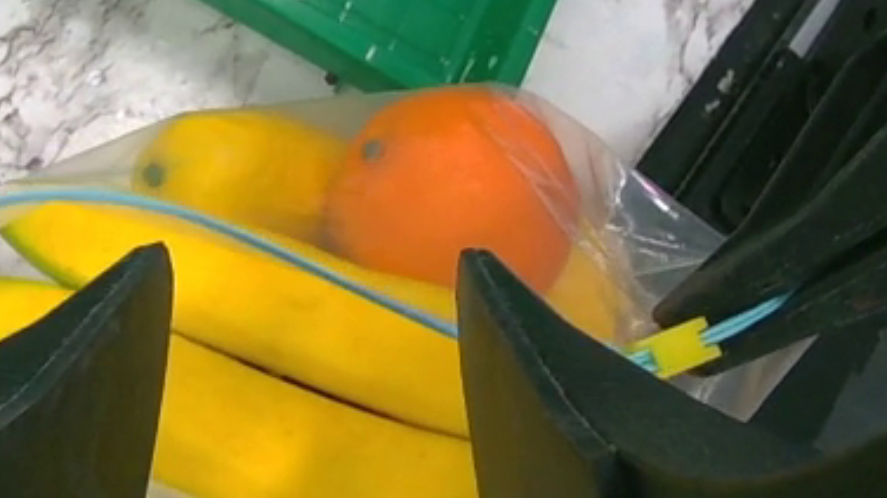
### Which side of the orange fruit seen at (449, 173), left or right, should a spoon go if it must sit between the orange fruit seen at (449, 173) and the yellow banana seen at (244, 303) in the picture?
left

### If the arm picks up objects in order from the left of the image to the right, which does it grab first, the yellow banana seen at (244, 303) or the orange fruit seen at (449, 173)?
the yellow banana

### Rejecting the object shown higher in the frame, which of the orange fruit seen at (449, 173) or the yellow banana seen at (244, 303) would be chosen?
the yellow banana

